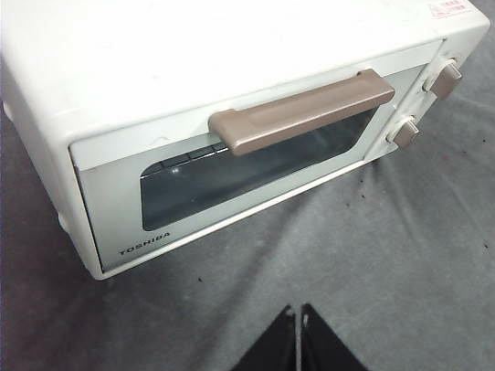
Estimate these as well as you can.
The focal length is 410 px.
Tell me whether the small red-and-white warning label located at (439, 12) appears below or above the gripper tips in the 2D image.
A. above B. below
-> A
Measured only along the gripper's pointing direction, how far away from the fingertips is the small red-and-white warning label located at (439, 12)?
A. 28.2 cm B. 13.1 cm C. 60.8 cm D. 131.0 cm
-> A
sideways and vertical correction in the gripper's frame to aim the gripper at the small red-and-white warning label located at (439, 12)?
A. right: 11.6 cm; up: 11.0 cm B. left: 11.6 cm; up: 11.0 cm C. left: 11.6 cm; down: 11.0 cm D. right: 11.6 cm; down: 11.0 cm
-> A
